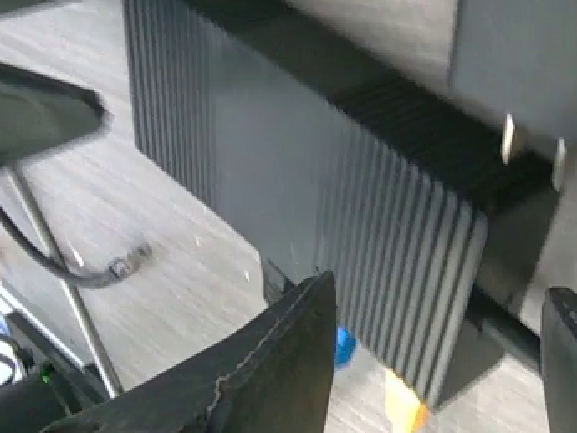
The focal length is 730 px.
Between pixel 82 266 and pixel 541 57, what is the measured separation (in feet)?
1.271

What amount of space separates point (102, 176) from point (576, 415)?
31.3 cm

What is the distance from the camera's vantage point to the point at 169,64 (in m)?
0.217

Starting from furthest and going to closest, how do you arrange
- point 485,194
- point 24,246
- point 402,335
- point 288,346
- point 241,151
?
point 24,246
point 241,151
point 402,335
point 485,194
point 288,346

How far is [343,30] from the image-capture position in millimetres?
194

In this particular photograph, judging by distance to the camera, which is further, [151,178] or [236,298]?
[151,178]

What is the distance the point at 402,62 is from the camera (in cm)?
18.0

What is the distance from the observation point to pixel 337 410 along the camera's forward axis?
0.281 meters

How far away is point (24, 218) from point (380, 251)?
39.7 centimetres

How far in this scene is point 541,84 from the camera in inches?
4.63

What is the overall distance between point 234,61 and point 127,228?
20.3 cm

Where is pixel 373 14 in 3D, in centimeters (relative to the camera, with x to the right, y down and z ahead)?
(2.2, -5.1, 18.3)

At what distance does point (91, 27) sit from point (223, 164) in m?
0.137

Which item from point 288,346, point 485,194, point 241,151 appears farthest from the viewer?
point 241,151

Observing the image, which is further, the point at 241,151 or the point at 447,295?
the point at 241,151

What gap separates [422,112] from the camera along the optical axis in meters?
0.165

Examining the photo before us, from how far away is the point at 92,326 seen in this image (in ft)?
1.634

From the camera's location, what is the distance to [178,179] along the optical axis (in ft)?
0.792

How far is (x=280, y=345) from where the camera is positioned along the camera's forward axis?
107mm

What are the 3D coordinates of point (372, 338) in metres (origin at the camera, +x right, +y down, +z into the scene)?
(0.022, 0.032, 0.188)

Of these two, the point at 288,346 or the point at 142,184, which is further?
the point at 142,184

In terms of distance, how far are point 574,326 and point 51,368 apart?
21.00 inches

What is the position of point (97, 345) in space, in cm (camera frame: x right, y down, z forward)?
(-11.8, 8.3, 50.1)
